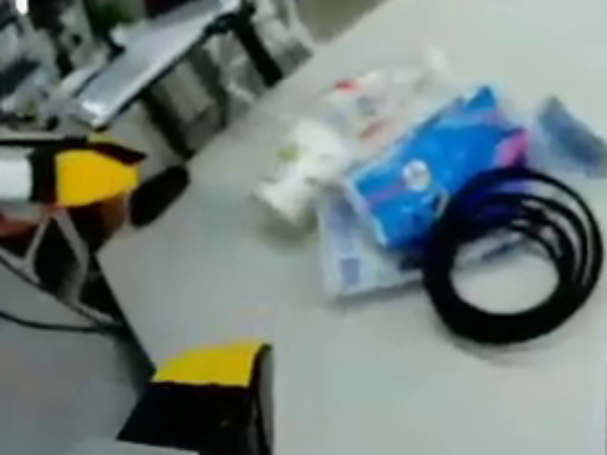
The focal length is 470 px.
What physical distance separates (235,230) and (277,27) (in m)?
1.41

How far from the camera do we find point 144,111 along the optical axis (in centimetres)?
169.9

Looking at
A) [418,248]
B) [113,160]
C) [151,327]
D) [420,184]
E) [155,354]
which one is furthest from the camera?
[151,327]

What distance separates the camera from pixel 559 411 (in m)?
0.19

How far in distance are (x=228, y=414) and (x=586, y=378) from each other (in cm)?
18.7

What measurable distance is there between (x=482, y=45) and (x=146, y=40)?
575mm

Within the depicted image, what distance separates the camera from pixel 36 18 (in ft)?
11.83

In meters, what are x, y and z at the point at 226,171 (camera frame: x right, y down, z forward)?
(-0.095, -0.065, 0.565)

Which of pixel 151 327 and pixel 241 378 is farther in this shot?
pixel 151 327

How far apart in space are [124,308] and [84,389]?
0.11 meters

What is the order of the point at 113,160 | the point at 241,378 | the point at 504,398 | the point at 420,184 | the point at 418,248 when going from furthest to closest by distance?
the point at 420,184
the point at 418,248
the point at 113,160
the point at 504,398
the point at 241,378

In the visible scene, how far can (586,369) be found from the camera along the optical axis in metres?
0.20

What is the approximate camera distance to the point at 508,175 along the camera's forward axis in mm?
267

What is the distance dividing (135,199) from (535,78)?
503mm

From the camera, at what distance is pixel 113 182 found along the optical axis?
249 mm

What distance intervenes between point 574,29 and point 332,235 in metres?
0.34

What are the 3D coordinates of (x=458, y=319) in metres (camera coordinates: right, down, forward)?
(0.082, 0.053, 0.247)

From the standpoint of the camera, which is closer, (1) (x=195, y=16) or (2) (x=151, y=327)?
(2) (x=151, y=327)

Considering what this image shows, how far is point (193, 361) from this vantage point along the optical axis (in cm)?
10.8

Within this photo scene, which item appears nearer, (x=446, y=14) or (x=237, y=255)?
(x=237, y=255)

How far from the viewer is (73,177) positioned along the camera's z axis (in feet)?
0.79

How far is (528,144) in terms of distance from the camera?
0.970 feet

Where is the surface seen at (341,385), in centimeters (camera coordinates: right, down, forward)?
(1.8, 9.7, 27.5)
